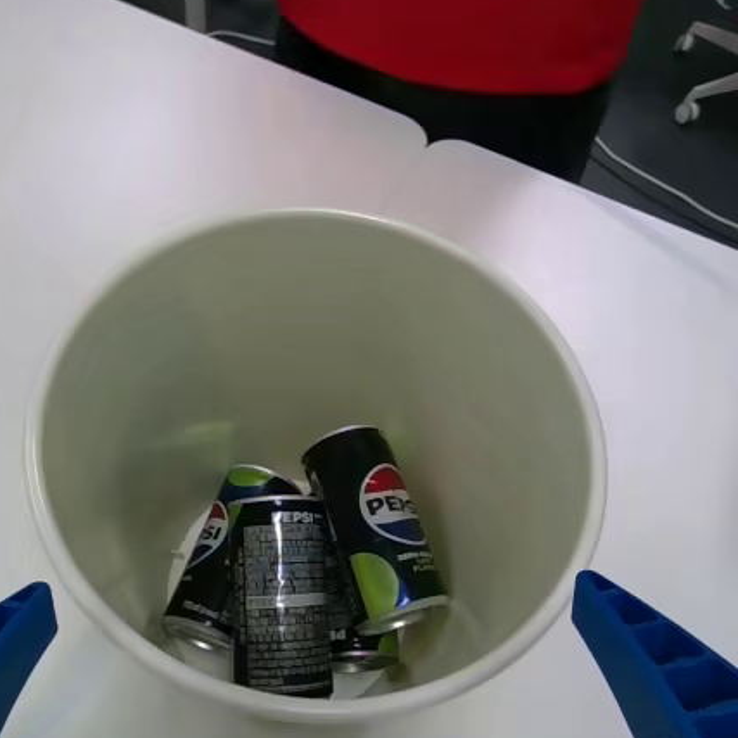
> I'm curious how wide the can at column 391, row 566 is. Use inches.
1.7 inches
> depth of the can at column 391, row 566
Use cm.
33.4 centimeters or so.
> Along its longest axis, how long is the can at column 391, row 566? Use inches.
Somewhere around 4.3 inches.
